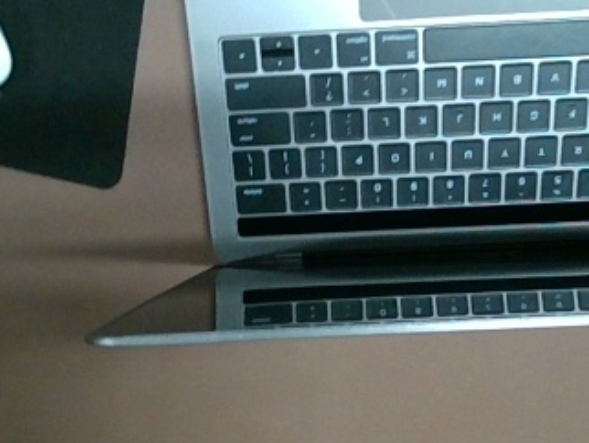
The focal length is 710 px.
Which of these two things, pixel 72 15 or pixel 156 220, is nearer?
pixel 72 15

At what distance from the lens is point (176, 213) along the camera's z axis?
1.281 ft

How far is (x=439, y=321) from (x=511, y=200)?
0.597 feet

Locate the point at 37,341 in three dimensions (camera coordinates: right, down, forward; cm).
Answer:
(-15.2, 7.1, 41.8)

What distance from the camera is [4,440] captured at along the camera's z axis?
0.440 meters

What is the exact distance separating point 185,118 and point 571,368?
26.3cm

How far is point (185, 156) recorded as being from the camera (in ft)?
1.249

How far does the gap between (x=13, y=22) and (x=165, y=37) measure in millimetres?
76

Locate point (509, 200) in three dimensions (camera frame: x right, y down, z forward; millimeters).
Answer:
(114, -11, 373)

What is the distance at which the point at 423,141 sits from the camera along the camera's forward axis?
36.7 cm

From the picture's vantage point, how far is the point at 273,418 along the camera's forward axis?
0.427m

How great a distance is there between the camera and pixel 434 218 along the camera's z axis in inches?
14.87

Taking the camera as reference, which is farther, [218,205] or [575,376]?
[575,376]

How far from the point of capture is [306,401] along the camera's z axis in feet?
1.385

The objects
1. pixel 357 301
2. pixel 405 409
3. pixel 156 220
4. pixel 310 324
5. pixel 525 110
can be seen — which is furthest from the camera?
pixel 405 409

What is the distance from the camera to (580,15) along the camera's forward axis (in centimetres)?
34.7

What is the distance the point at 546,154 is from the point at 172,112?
19.4 centimetres

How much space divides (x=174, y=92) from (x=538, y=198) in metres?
0.198

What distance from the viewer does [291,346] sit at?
16.20 inches

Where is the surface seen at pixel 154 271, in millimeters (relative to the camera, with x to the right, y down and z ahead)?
(-79, 29, 401)

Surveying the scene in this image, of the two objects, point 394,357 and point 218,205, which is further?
point 394,357

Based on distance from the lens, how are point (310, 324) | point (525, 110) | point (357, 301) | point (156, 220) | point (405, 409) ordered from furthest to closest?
point (405, 409)
point (156, 220)
point (525, 110)
point (357, 301)
point (310, 324)

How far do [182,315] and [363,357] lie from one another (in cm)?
20.9
